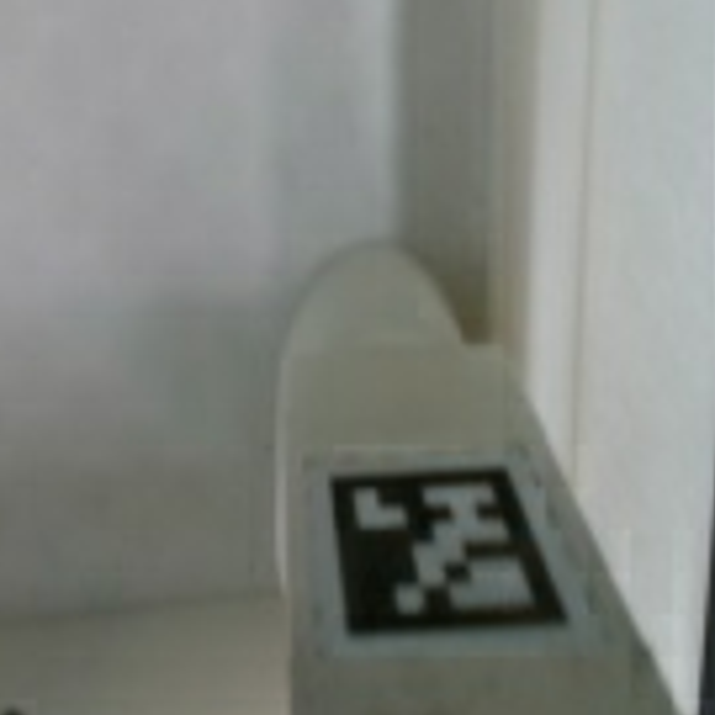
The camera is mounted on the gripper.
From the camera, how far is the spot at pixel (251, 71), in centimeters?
Roughly 12.9 centimeters.
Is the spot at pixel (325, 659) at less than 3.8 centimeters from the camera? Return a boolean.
False
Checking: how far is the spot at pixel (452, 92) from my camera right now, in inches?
Roughly 5.2 inches.
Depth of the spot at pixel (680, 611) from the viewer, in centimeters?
Roughly 12.5 centimeters.
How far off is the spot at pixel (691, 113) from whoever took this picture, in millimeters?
Roughly 112 millimeters.
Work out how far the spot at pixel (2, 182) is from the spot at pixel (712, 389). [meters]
Roughly 0.106 meters.
